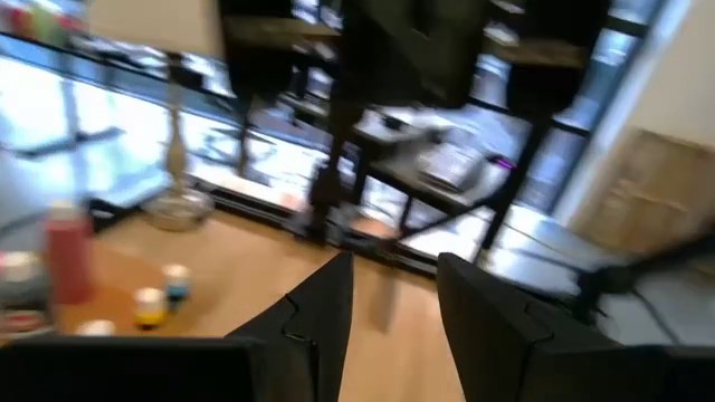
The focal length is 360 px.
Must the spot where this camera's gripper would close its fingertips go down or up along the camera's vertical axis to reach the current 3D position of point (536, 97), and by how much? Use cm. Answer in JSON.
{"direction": "up", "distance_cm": 7.7}

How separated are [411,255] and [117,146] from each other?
2996 mm

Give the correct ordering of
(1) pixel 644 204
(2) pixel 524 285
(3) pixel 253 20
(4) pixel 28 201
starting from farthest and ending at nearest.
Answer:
(1) pixel 644 204
(4) pixel 28 201
(2) pixel 524 285
(3) pixel 253 20

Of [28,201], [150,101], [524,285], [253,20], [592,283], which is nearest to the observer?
[253,20]

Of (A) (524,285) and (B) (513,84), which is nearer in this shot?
(B) (513,84)

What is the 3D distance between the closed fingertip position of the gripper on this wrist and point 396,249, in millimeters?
745

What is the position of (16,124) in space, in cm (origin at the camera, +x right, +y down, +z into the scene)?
(-266.8, -62.1, 277.3)

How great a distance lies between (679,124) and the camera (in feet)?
9.42

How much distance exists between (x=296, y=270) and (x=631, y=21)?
3.60 m

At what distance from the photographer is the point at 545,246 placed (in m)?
3.03

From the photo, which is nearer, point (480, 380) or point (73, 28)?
point (480, 380)

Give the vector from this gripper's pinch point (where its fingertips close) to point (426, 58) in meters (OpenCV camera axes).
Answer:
(0.013, -0.070, 0.015)

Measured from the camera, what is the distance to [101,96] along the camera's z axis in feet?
12.02

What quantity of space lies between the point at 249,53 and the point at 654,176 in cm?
382.8

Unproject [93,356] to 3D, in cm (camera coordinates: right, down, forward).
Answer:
(-2.6, 1.5, 3.5)

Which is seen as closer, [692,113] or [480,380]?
[480,380]

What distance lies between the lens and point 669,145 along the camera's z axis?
2928 mm

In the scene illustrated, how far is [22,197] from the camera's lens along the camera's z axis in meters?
2.08

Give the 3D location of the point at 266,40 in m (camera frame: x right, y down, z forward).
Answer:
(-0.047, -0.081, 0.178)

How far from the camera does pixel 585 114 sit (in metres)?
3.27

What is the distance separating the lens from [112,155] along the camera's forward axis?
108.54 inches

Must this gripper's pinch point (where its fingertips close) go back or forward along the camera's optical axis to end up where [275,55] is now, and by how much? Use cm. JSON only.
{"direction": "forward", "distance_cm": 7.4}

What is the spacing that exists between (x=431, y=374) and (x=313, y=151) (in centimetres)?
314.4

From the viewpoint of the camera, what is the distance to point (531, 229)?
10.680ft

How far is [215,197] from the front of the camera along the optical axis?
0.87 metres

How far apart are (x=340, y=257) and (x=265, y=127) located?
12.135 feet

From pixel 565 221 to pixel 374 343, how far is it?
134.83 inches
